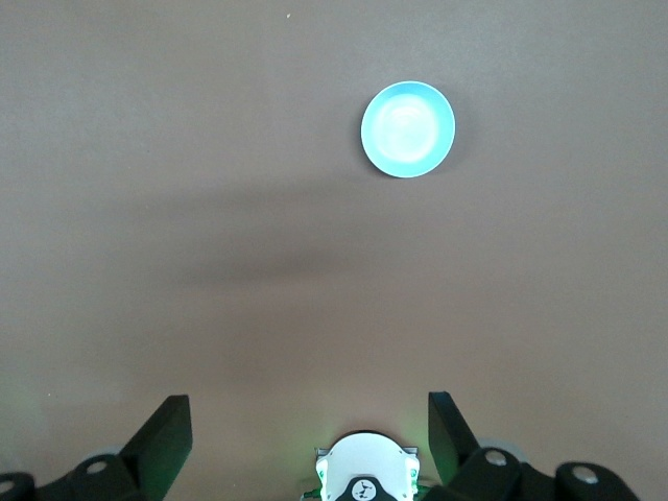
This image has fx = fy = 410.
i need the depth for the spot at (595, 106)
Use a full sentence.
From where the picture was taken, the spot at (595, 106) is about 53.1 centimetres away.
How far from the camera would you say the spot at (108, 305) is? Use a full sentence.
The camera sees the spot at (108, 305) at a depth of 68.2 centimetres.
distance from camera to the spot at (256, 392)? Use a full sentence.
The spot at (256, 392) sits 71.4 centimetres from the camera.
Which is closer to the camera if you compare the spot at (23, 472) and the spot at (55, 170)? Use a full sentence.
Of the spot at (23, 472) and the spot at (55, 170), the shallower in depth is the spot at (55, 170).
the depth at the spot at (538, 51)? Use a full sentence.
The spot at (538, 51) lies at roughly 51.7 centimetres from the camera.
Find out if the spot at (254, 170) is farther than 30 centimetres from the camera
Yes
